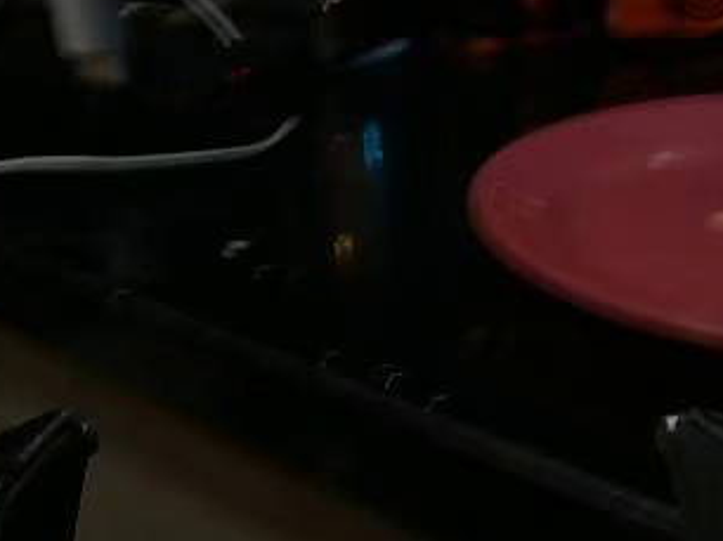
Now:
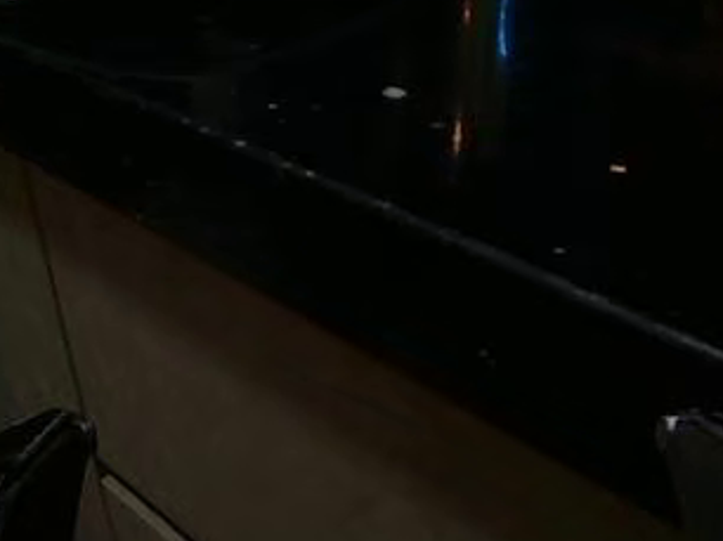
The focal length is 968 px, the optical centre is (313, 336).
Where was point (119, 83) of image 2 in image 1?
[32, 251]
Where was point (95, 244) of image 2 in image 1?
[26, 374]
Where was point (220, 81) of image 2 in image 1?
[110, 245]
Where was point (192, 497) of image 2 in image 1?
out of view
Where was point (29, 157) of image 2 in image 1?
out of view
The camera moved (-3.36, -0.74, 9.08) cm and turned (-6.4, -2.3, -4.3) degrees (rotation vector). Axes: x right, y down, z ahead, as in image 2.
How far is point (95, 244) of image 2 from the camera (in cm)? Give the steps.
Same point in image 1: (26, 374)
Lens distortion: small
With the camera's turn undone = (26, 374) rotated by (6.4, 2.3, 4.3) degrees = (69, 246)
Shift in x = 69 - 95 = -26 px
Pixels from centre = 69 - 313 = -244 px
Depth = (focal length * move right - pixels from centre * move ahead) / shift = (968 * (-3.36) - (-244) * 9.08) / (-26) = (-3252.48 - (-2215.52)) / (-26) = -1036.96 / (-26) = 39.9 cm
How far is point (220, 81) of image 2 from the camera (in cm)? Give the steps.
Same point in image 1: (110, 245)
Lens distortion: small
With the camera's turn undone = (110, 245) rotated by (6.4, 2.3, 4.3) degrees = (159, 122)
Shift in x = 159 - 220 = -61 px
Pixels from centre = 159 - 313 = -154 px
Depth = (focal length * move right - pixels from centre * move ahead) / shift = (968 * (-3.36) - (-154) * 9.08) / (-61) = (-3252.48 - (-1398.32)) / (-61) = -1854.16 / (-61) = 30.4 cm
